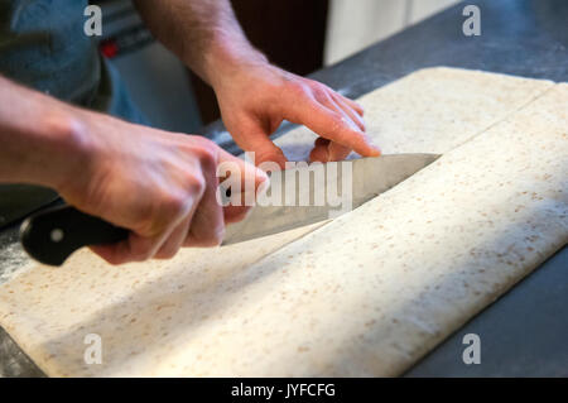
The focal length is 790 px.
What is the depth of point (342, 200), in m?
0.62
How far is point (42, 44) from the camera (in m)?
0.71
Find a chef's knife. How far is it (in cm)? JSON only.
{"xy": [263, 219], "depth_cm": 59.6}
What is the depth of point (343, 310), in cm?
53.1
